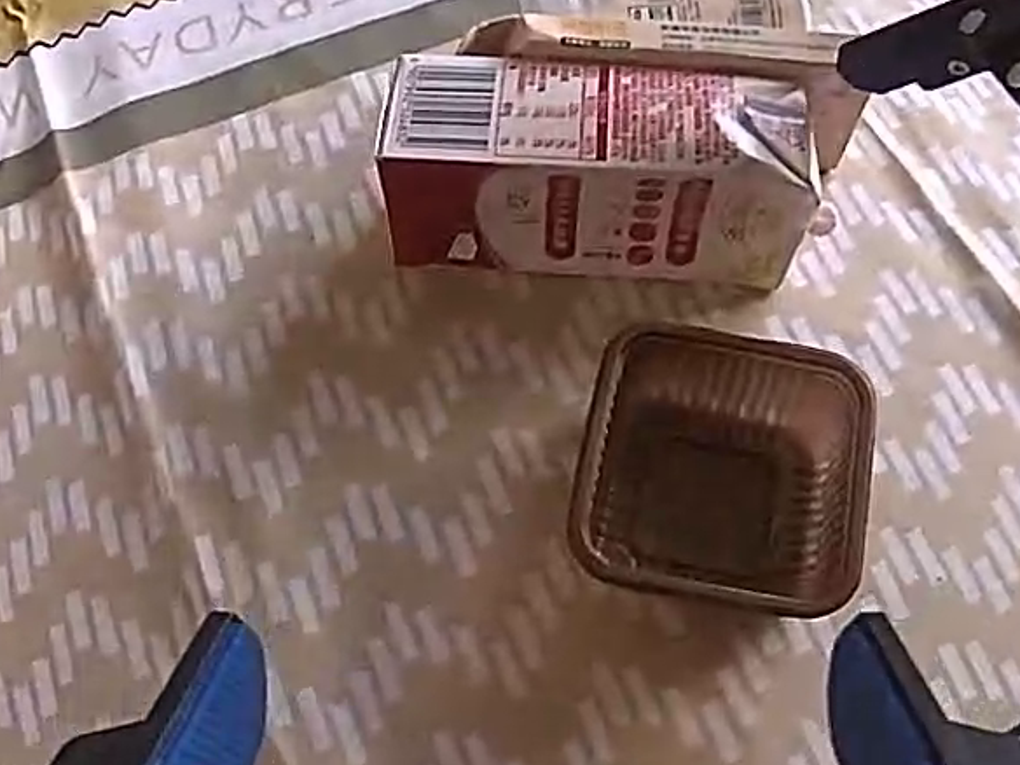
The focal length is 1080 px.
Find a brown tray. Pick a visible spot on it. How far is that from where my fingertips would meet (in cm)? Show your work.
Where the fingertips would meet: pixel (541, 649), depth ≈ 13.1 cm
Brown tray: pixel (723, 474), depth ≈ 27.7 cm
Forward = object depth - fingertip depth = 27.7 - 13.1 = 14.6 cm
Right of the fingertips ≈ 4.7 cm
Down from the fingertips ≈ -0.7 cm
Straight-line distance = √(forward² + right² + down²) = √(14.6² + 4.7² + (-0.7)²) = 15.4 cm
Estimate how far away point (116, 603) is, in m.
0.258
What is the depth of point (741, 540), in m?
0.268
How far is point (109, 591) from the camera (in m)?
0.260
